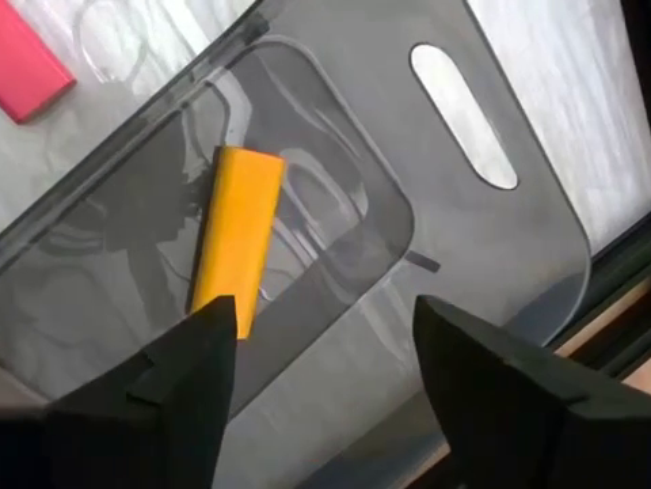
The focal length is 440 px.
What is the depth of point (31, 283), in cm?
17.3
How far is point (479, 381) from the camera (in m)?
0.076
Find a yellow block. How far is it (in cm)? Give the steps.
Location: (235, 235)
Edge pixels: (203, 236), (268, 249)
Apparent size = √((268 − 203)² + (249 − 236)²) = 66 px
True size ≈ 2.7 cm
Depth = focal length × true size ÷ apparent size = 440 × 2.7 ÷ 66 = 18.0 cm
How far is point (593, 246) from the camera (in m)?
0.260
